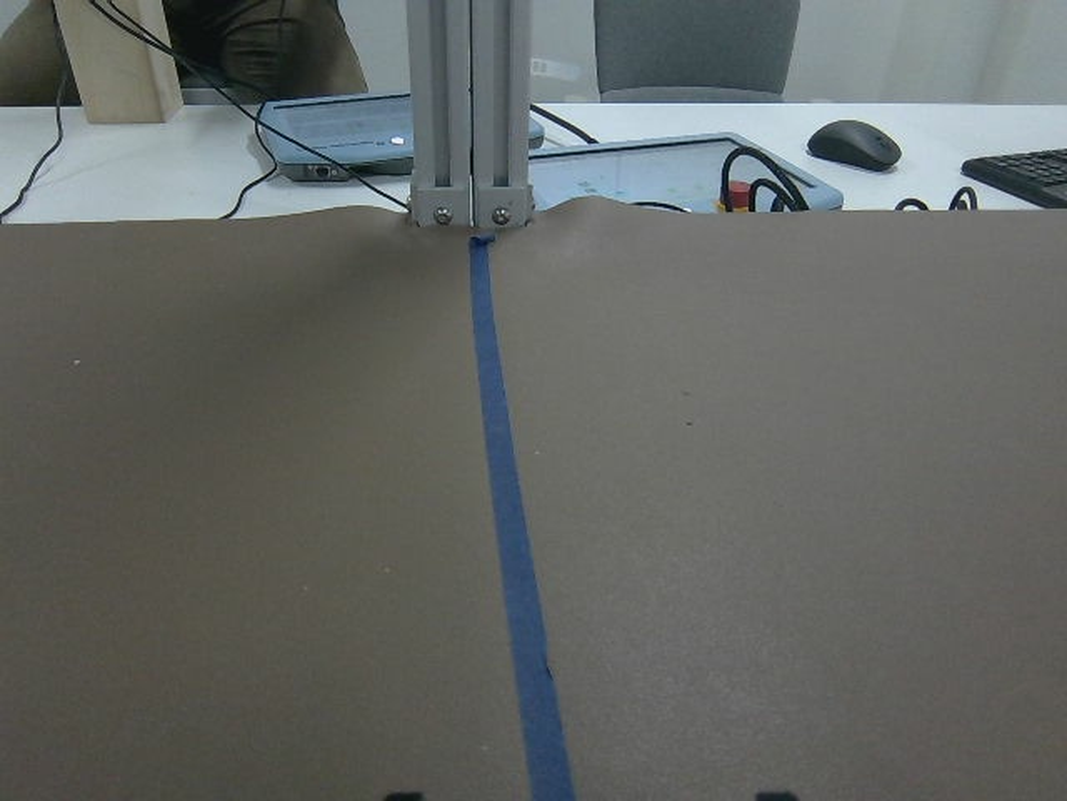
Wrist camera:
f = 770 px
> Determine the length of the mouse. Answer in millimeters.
92 mm.
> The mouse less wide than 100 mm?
Yes.
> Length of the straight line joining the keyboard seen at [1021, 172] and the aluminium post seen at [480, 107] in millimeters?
657 mm.
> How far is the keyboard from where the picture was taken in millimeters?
788 mm.
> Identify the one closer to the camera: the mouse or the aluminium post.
The aluminium post.
